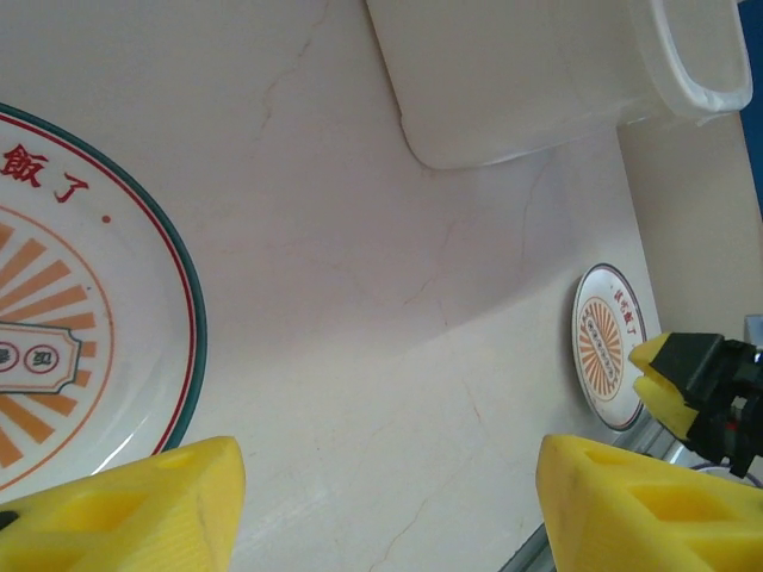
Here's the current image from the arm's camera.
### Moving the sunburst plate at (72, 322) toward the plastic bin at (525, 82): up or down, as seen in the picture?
up

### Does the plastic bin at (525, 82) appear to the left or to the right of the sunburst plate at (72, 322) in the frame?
right

